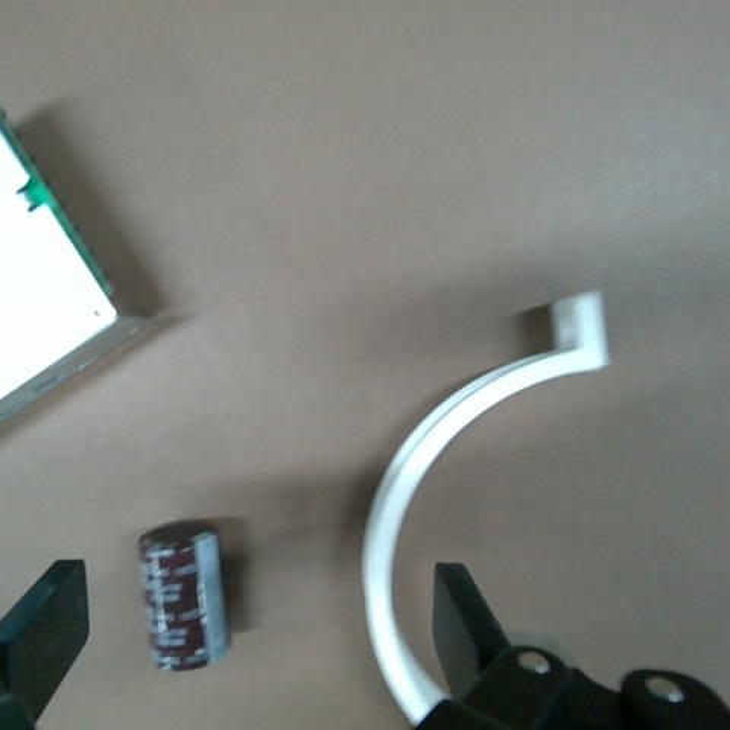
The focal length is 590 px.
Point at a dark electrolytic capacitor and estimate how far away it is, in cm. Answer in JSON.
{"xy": [178, 551], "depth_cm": 20.7}
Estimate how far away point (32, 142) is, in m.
0.225
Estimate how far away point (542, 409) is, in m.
0.219
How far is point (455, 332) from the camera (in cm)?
22.0
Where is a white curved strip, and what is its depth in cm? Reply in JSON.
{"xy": [577, 318], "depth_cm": 19.4}
